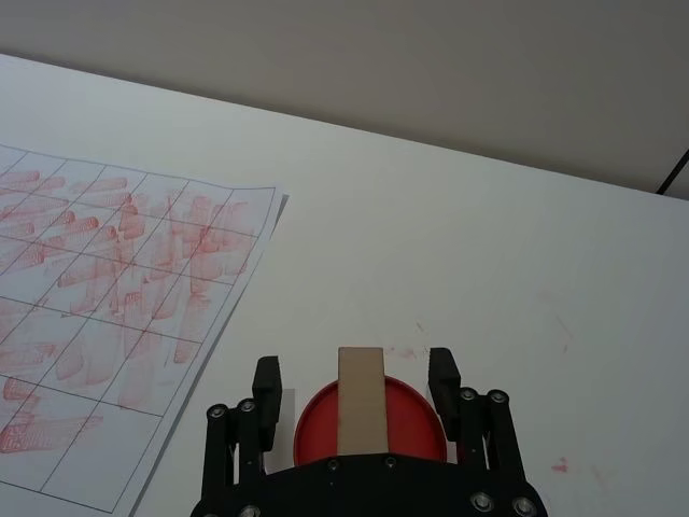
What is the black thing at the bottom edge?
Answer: A robot gripper
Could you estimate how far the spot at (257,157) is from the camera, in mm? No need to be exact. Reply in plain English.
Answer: The camera is 306 mm from the spot at (257,157).
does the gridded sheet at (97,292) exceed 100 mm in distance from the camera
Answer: Yes
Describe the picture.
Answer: A black robot gripper is over a white table, with a light brown block and a round red object between its fingers and a gridded paper covered in red marks to the left.
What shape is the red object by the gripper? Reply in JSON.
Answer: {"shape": "round"}
